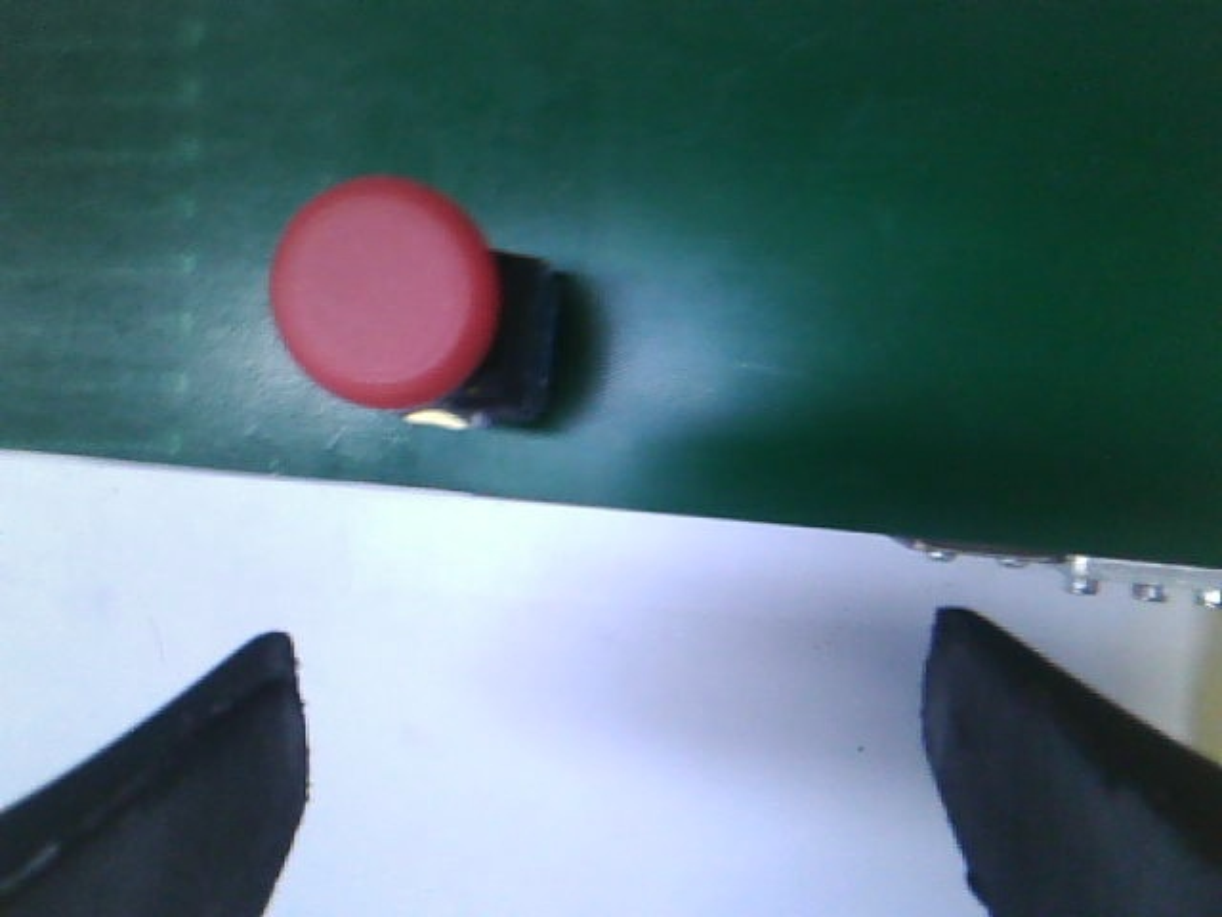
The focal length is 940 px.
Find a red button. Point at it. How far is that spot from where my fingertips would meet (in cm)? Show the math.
Where the fingertips would meet: at (629, 694), depth ≈ 11.7 cm
Red button: at (384, 272), depth ≈ 14.9 cm
Forward = object depth − fingertip depth = 14.9 − 11.7 = 3.2 cm
Right of the fingertips ≈ -3.8 cm
Down from the fingertips ≈ -5.8 cm
Straight-line distance = √(forward² + right² + down²) = √(3.2² + (-3.8)² + (-5.8)²) = 7.6 cm
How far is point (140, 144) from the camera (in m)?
0.232
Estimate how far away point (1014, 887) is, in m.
0.095
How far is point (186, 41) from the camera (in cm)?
23.1
